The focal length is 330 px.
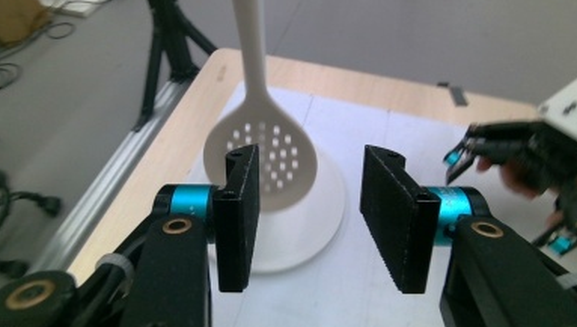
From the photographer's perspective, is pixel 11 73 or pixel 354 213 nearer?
pixel 354 213

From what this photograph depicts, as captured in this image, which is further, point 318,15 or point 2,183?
point 318,15

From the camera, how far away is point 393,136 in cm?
49.4

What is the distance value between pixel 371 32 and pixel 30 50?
1746 mm

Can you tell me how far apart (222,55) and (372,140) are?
1.120 feet

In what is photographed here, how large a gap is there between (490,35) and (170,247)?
6.871 feet

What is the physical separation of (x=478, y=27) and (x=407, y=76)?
630mm

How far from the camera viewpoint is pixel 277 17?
70.06 inches

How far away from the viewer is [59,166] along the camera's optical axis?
1.20 metres

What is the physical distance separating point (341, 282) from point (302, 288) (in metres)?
0.04

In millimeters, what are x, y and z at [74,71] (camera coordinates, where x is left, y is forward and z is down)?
(1016, 1497, -437)

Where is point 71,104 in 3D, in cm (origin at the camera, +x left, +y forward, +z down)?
(94.4, 137.5, -25.6)

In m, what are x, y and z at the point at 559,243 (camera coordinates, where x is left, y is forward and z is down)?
(-0.241, 0.297, 0.071)

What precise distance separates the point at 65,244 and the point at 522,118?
4.097 ft

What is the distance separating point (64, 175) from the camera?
1.17 metres

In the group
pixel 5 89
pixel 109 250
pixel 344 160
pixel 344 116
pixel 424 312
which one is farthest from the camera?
pixel 5 89

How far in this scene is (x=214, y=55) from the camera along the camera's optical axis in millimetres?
629

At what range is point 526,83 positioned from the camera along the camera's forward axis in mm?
1499

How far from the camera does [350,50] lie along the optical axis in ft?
5.29

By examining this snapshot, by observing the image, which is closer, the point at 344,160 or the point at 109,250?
the point at 109,250

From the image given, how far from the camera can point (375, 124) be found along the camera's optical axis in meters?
0.51

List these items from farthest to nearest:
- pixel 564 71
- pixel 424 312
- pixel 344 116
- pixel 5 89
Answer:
1. pixel 564 71
2. pixel 5 89
3. pixel 344 116
4. pixel 424 312

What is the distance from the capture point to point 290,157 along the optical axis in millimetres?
295
